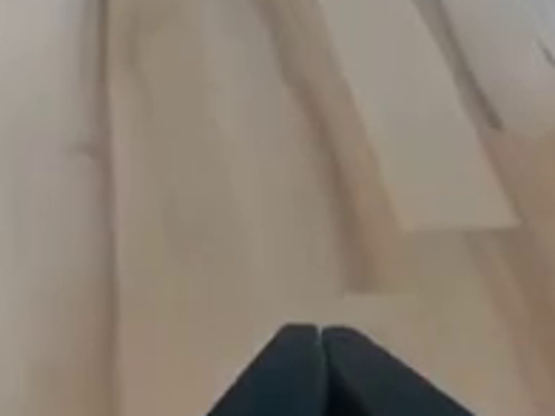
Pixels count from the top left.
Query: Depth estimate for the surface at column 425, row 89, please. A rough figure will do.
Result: 14 inches
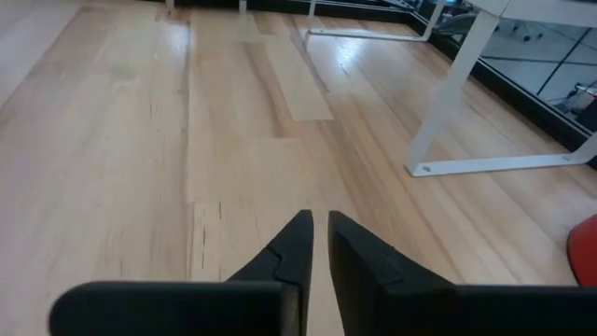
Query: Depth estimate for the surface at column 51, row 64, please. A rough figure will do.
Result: 11 inches
